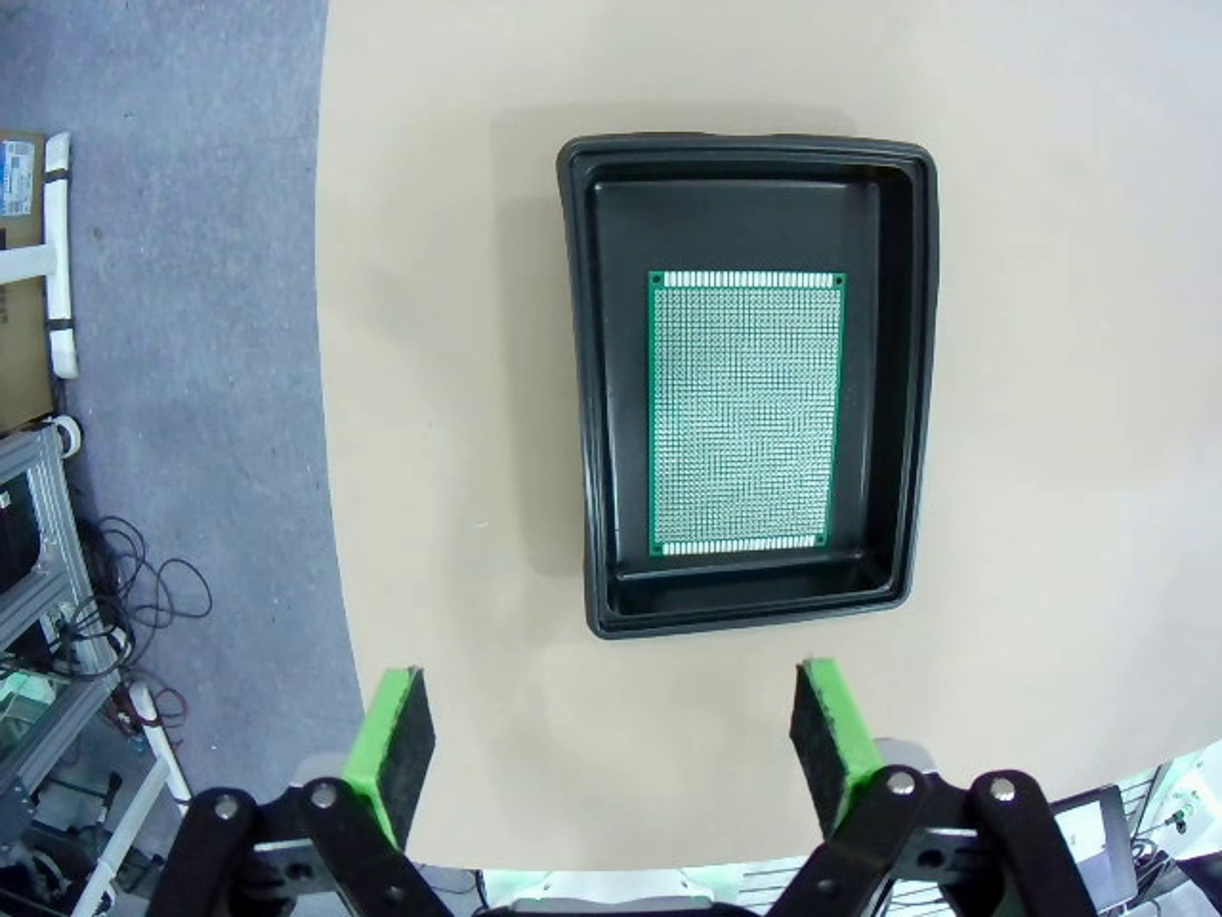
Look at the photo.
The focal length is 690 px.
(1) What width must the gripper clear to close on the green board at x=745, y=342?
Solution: Best guess: 3.1 in.
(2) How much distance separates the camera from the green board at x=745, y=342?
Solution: 10.4 in, roughly.
